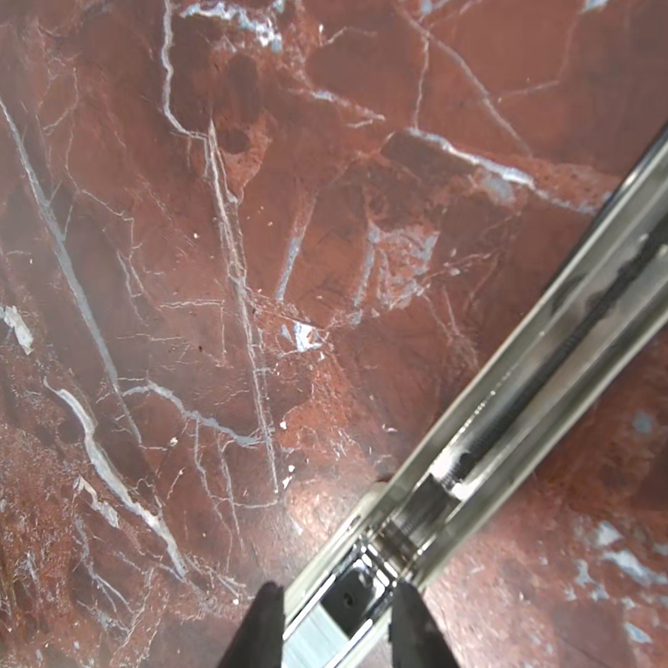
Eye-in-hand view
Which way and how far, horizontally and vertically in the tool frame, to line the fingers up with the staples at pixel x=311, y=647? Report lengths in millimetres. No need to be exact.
left by 5 / down by 36
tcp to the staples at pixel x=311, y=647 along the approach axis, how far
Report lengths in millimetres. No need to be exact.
12
